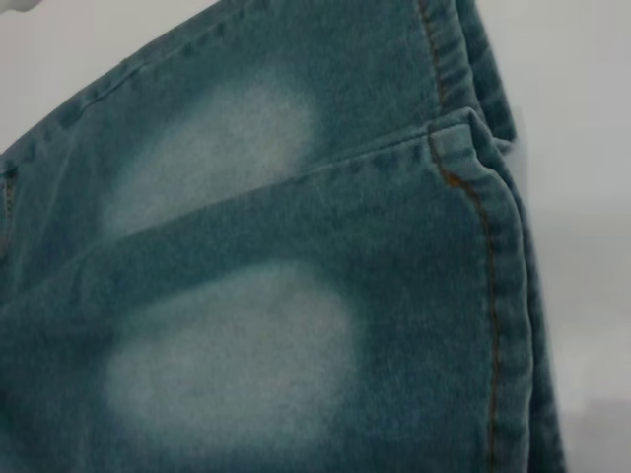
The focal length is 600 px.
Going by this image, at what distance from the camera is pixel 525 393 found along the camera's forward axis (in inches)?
8.65

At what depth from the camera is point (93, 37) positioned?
475 mm

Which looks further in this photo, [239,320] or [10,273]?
[10,273]

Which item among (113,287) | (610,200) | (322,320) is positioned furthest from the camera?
(113,287)

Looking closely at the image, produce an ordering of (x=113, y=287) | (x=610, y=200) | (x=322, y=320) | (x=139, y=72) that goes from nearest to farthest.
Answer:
1. (x=610, y=200)
2. (x=322, y=320)
3. (x=113, y=287)
4. (x=139, y=72)

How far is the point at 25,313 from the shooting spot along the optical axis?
38.8cm

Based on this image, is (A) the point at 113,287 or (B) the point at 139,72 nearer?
(A) the point at 113,287

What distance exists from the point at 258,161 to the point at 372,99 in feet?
0.246

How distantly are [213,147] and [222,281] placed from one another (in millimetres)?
87

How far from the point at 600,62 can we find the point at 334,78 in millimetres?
129

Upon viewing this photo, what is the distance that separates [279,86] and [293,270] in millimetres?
110

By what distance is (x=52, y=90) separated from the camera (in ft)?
1.616

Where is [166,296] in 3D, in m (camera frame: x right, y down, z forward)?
(-0.088, 0.032, 0.339)

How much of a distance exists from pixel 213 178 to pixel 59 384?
0.172m

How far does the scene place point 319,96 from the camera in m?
0.316

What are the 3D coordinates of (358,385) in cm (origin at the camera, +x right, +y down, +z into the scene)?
(1.6, 6.4, 26.2)

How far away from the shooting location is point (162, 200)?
14.64 inches

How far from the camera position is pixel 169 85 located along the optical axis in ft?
1.296

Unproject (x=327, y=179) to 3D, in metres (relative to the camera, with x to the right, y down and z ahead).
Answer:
(0.003, -0.026, 0.264)

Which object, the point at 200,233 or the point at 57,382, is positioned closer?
the point at 200,233

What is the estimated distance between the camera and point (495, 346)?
0.230 m

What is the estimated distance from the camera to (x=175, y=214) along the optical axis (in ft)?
1.184

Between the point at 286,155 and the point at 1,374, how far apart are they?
270 mm
